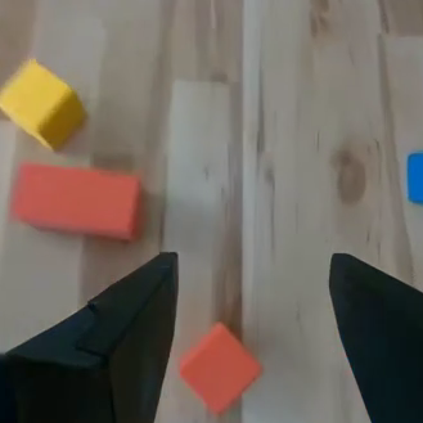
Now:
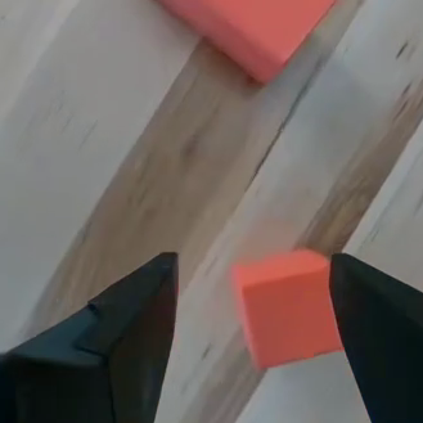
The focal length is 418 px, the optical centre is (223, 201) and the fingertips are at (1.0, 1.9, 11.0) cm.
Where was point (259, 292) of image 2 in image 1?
[191, 367]
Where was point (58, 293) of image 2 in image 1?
out of view
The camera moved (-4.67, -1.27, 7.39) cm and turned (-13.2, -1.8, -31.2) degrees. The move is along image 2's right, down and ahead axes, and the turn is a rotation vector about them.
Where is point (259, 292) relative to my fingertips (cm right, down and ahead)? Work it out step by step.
Match in image 1: (191, 367)
Lens distortion: small
With the camera's turn undone = (191, 367) rotated by (13.2, 1.8, 31.2) degrees = (153, 233)
Parallax in x = 153 - 259 = -106 px
Pixels from centre = 153 - 223 = -70 px
Depth = (focal length · move right - pixels from centre · move ahead) / parallax = (418 · (-4.67) - (-70) · 7.39) / (-106) = (-1952.06 - (-517.3)) / (-106) = -1434.76 / (-106) = 13.5 cm
Right of the camera = (x - centre x) · depth / focal length = (259 - 223) · 13.5 / 418 = 1.2 cm
Down from the camera = (y - centre y) · depth / focal length = (292 - 201) · 13.5 / 418 = 2.9 cm
From the fingertips = (right, down, depth) - fingertips = (1.2, 2.9, 13.5) - (1.0, 1.9, 11.0) = (0.2, 1.0, 2.5) cm
Would the fingertips close on that exact spot? no
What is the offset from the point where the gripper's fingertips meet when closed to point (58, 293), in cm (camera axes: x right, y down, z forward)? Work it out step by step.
Match in image 1: out of view, so can't triangulate
Estimated depth ≈ 15.3 cm
Right of the camera = (x - centre x) · depth / focal length = (58 - 223) · 15.3 / 418 = -6.0 cm
Down from the camera = (y - centre y) · depth / focal length = (293 - 201) · 15.3 / 418 = 3.4 cm
From the fingertips = (right, down, depth) - fingertips = (-6.0, 3.4, 15.3) - (1.0, 1.9, 11.0) = (-7.0, 1.5, 4.3) cm
Would the fingertips close on that exact spot? no
